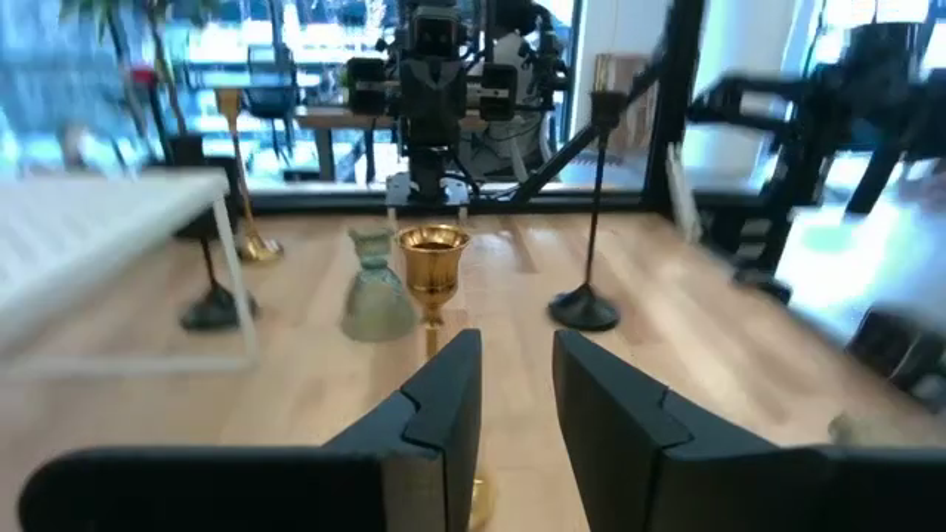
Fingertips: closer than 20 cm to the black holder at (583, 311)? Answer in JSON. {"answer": false}
